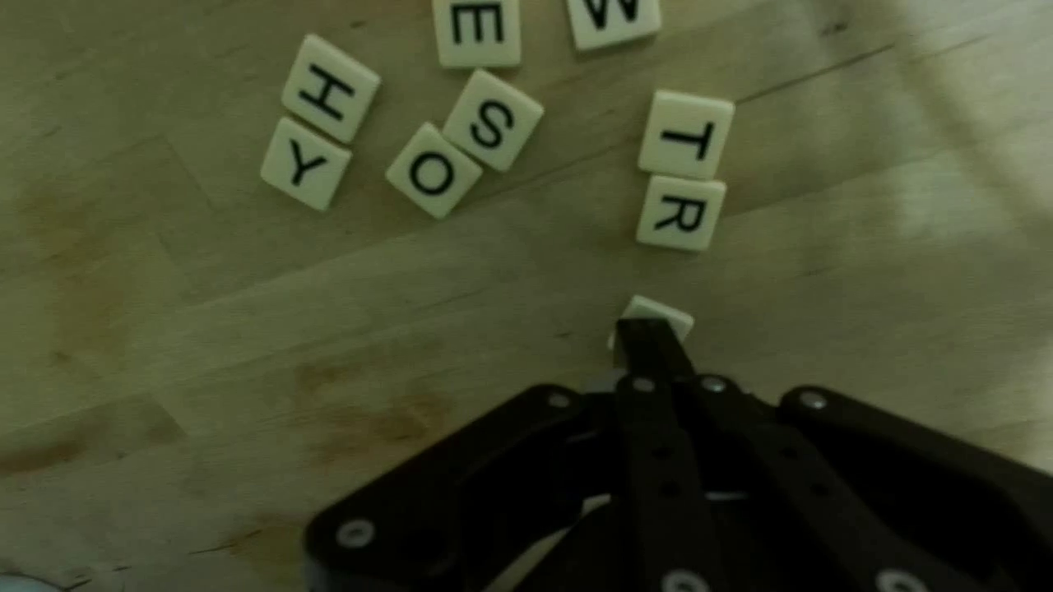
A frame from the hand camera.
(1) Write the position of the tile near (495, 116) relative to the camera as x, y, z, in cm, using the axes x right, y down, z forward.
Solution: (-0.8, -4.3, 14.3)
